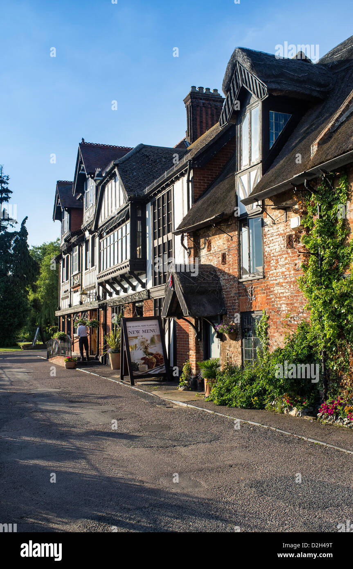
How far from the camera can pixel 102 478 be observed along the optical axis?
5961 millimetres

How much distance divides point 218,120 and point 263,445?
54.2 ft

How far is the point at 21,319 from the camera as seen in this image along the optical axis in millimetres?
48594

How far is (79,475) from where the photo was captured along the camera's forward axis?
6.13 meters

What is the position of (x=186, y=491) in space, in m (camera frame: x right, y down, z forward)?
(0.12, 2.38, 5.42)

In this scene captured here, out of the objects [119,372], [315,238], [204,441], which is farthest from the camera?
[119,372]

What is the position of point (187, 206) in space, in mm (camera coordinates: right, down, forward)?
(368, -2580, 15648)

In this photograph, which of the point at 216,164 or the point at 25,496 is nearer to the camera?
the point at 25,496

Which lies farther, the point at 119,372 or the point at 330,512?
the point at 119,372

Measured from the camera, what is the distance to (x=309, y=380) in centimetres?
951

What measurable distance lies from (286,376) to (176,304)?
5.43 metres

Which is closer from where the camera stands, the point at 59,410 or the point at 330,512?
the point at 330,512

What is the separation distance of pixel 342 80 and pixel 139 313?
12505 mm

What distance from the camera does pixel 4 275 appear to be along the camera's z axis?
160 feet

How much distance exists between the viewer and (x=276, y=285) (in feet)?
36.0

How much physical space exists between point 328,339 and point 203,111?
1470cm

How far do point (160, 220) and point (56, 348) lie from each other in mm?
12663

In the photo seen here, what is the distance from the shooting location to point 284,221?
35.1 ft

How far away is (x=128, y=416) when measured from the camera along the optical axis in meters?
10.1

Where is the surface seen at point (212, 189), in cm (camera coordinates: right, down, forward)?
(116, -301, 1495)

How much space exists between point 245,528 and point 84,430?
16.7 ft

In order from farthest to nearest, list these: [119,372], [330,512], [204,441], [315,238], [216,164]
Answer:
[119,372] > [216,164] > [315,238] > [204,441] > [330,512]

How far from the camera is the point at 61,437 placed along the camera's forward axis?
8281 mm
